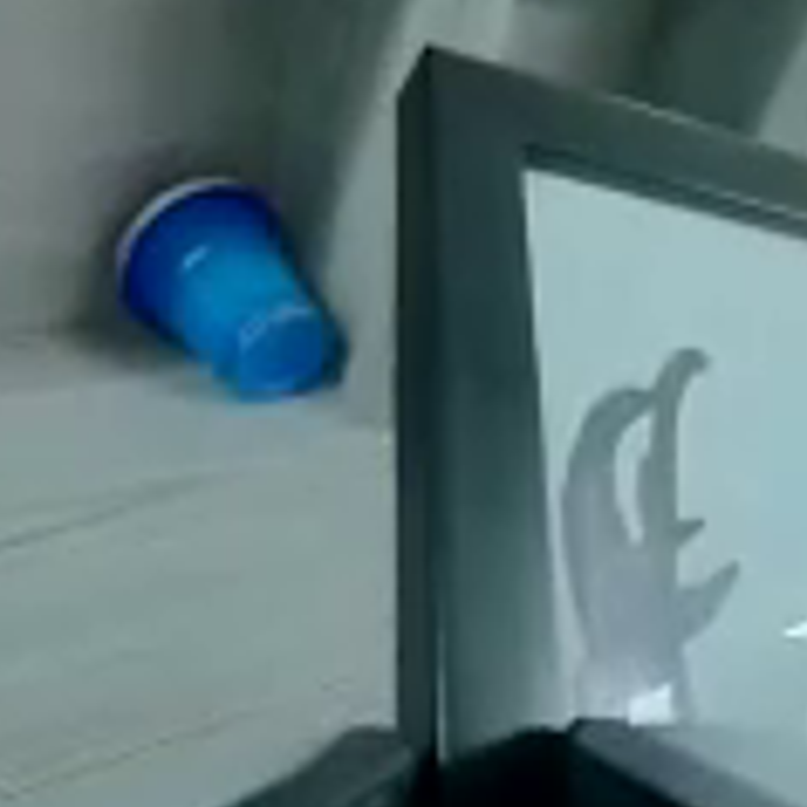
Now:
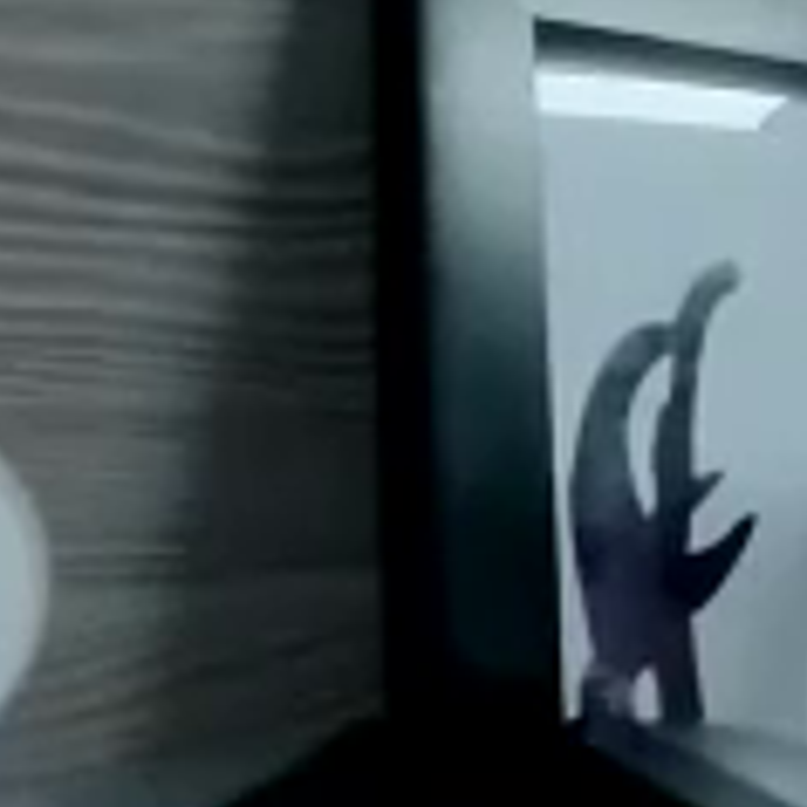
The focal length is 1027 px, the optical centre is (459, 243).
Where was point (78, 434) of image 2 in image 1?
out of view
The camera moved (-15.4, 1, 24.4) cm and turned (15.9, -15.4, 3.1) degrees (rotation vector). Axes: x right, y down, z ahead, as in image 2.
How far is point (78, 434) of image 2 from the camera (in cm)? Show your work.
In image 1: out of view, so can't triangulate
Estimated depth ≈ 11.7 cm
